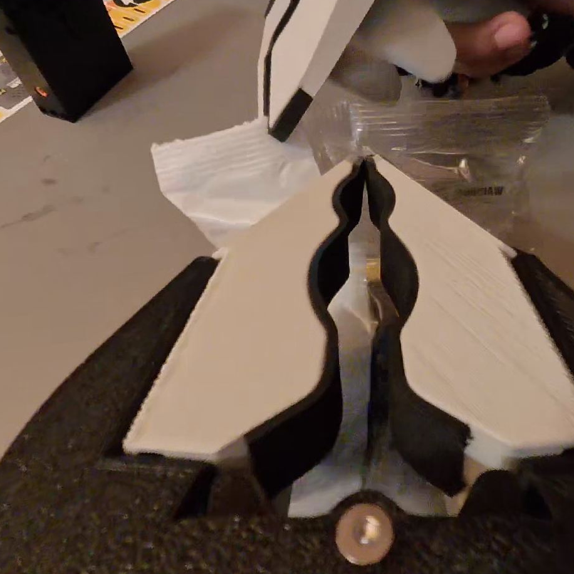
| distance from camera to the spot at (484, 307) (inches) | 3.2 |
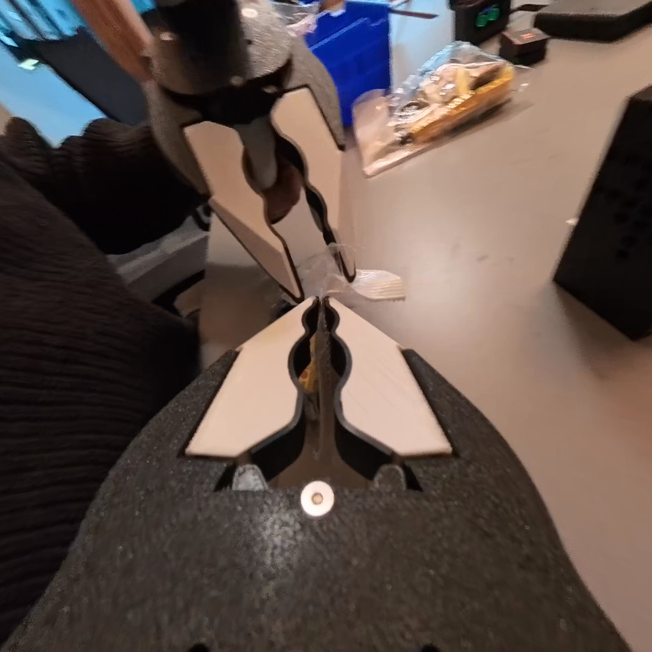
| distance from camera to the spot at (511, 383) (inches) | 6.3 |
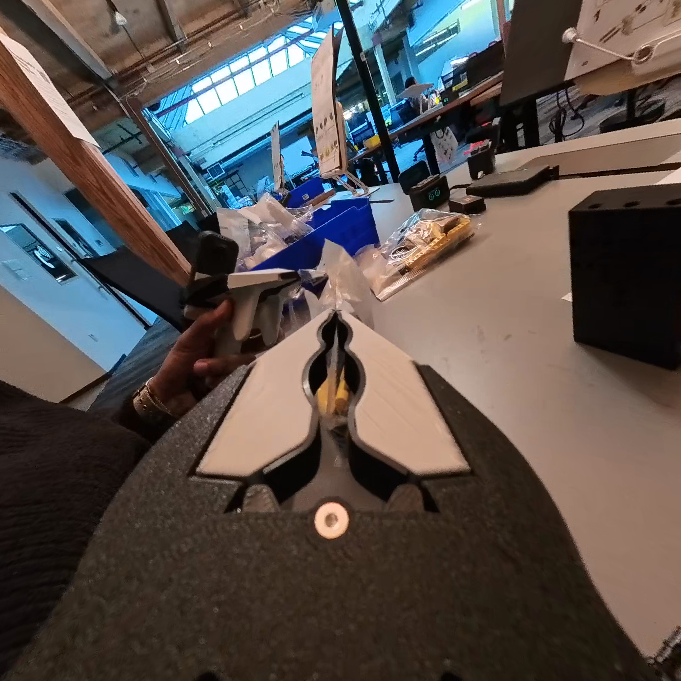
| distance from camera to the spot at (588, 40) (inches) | 10.5 |
